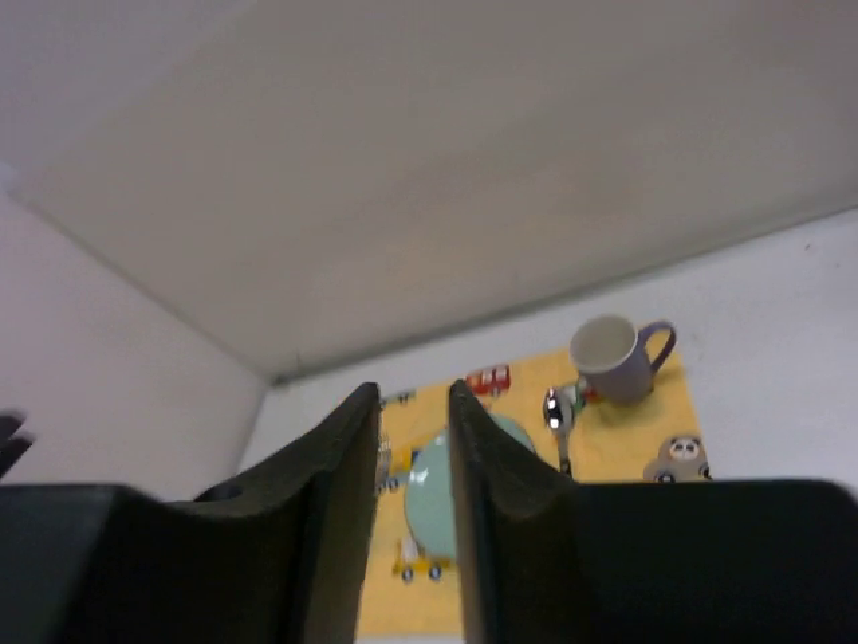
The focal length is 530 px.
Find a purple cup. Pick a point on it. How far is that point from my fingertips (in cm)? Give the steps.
Where the fingertips would meet: pixel (412, 394), depth ≈ 14.9 cm
Purple cup: pixel (609, 348), depth ≈ 60.7 cm
Ahead = object depth − fingertip depth = 60.7 − 14.9 = 45.8 cm
Right of the fingertips ≈ 20.9 cm
Down from the fingertips ≈ 0.6 cm
Distance = √(ahead² + right² + down²) = √(45.8² + 20.9² + 0.6²) = 50.3 cm
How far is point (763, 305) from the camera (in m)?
0.634
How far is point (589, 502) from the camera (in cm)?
3.3
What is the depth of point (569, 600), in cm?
3.5
